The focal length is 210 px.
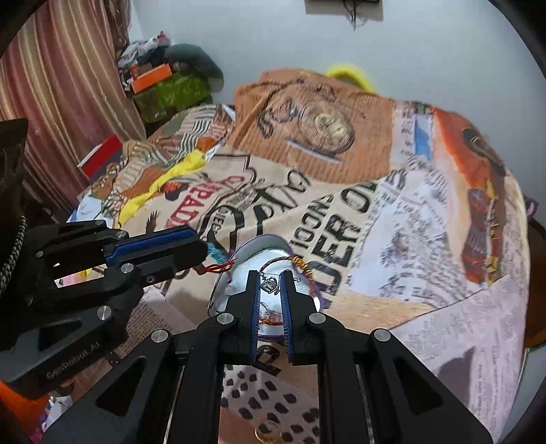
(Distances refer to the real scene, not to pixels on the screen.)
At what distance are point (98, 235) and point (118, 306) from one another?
2.48 inches

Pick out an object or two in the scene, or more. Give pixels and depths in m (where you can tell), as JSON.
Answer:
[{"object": "tin", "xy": [239, 283], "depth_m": 0.197}, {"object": "tiny silver charm", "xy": [270, 283]}]

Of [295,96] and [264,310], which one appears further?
[295,96]

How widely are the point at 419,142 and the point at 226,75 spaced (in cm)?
141.4

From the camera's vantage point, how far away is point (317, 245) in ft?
0.732

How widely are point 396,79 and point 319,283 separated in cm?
120.1

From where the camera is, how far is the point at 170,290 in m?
0.227

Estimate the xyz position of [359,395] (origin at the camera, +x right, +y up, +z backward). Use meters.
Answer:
(0.027, -0.048, -0.041)

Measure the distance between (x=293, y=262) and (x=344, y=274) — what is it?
0.060 m

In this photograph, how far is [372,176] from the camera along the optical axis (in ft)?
1.154

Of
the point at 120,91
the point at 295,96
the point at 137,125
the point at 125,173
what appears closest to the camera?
the point at 295,96

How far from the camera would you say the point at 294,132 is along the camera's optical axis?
1.294 feet

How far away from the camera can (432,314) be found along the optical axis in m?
0.129

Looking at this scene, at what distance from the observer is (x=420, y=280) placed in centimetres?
15.6

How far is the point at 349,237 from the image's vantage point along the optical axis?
226 mm

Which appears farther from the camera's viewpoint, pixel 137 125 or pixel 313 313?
pixel 137 125

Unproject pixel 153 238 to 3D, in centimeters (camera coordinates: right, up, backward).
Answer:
(-6.6, -0.7, -11.0)

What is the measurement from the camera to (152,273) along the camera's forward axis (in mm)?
92
